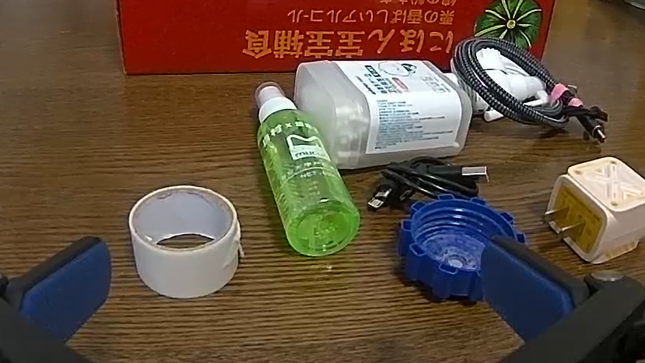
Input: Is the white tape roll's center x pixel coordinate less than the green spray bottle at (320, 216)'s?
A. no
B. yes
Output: B
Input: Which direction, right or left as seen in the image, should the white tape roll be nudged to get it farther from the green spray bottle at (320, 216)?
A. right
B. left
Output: B
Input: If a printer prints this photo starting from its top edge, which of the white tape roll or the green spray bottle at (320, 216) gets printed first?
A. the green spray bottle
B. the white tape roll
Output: A
